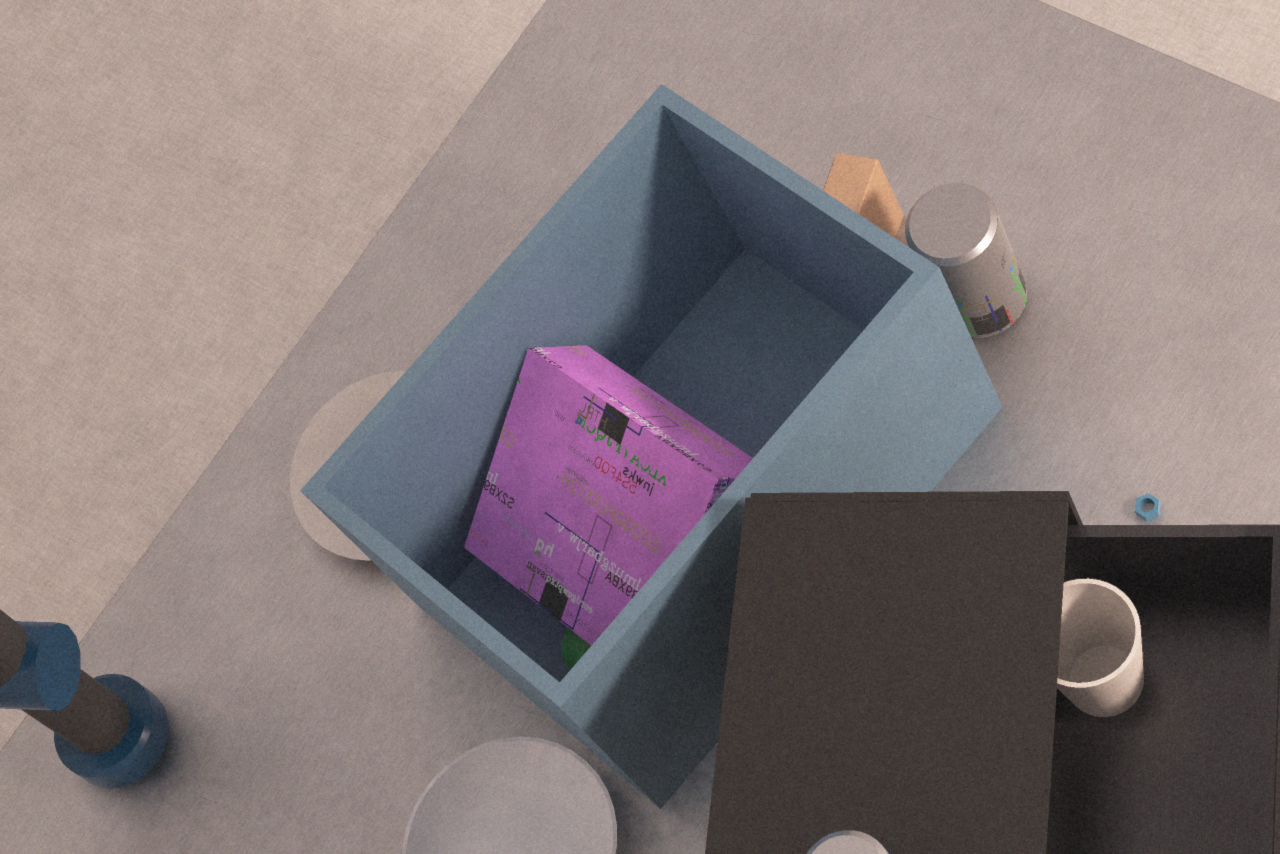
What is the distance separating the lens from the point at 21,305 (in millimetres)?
3252

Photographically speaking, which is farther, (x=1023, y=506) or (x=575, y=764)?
(x=575, y=764)

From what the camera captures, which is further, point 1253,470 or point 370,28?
point 370,28

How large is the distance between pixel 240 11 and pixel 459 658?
4.680 feet

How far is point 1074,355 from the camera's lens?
2.065 metres

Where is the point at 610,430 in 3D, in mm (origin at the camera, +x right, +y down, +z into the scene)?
(-20, 2, 1984)

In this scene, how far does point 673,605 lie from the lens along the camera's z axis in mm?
1862

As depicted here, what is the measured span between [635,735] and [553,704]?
0.291 ft

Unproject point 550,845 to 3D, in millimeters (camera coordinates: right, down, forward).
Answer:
(-63, 297, 2025)

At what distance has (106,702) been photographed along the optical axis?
6.901ft

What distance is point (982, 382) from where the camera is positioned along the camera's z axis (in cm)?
201.8

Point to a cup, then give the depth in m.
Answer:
(1099, 648), 1.831 m

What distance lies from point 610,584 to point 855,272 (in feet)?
0.908

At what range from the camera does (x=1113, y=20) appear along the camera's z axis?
2974 millimetres

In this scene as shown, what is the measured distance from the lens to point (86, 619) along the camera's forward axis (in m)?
3.050

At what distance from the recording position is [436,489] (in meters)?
2.052

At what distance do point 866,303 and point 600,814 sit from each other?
40.9 centimetres

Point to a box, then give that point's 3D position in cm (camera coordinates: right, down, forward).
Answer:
(593, 486), at (-3.3, 4.2, 199.9)

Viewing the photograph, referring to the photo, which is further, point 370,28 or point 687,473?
point 370,28
